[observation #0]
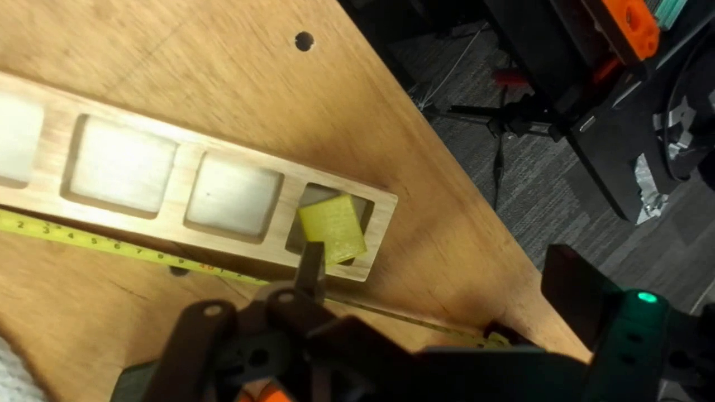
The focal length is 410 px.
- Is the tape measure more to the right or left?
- Left.
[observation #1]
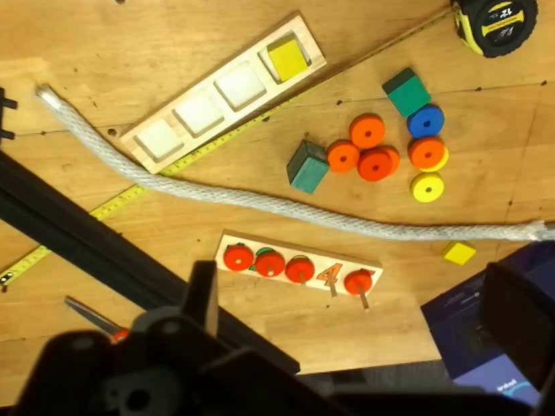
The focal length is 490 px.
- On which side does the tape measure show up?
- Right.
